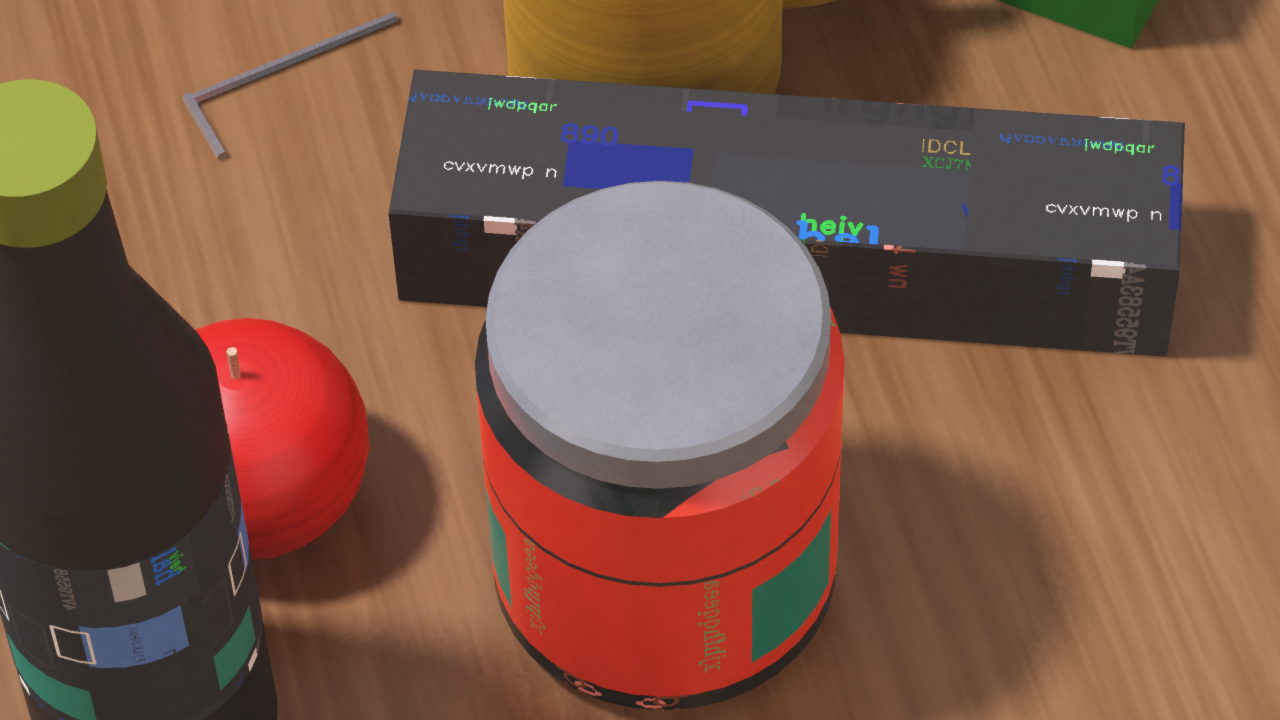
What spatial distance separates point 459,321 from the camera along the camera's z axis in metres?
1.065

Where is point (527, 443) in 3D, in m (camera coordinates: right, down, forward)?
(-0.026, 0.019, 0.925)

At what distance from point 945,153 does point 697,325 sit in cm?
14.5

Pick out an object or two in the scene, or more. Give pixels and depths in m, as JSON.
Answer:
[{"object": "hex key", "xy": [270, 69], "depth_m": 1.112}, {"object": "jar", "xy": [661, 444], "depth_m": 0.904}]

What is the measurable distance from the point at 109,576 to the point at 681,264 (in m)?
0.152

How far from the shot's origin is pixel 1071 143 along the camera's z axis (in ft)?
3.426

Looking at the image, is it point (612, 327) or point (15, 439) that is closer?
point (15, 439)

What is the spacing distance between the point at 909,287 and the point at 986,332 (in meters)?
0.027

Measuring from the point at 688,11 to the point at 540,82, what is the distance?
0.151 feet

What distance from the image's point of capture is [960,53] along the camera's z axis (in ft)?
3.654

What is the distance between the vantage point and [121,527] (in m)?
0.875

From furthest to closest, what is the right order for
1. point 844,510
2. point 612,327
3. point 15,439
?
1. point 844,510
2. point 612,327
3. point 15,439

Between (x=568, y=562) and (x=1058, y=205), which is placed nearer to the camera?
(x=568, y=562)

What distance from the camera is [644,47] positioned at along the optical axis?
105.1cm

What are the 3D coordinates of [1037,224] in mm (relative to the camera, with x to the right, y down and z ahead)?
(102, -35, 1030)

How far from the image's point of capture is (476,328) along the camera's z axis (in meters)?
1.063

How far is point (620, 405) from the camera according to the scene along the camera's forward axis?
2.988 feet

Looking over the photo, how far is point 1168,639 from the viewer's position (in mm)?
1004
